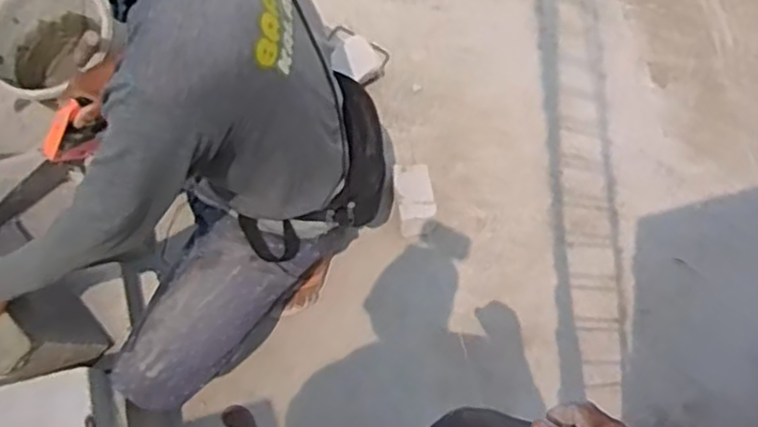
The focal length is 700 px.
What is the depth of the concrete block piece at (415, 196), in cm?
146.4
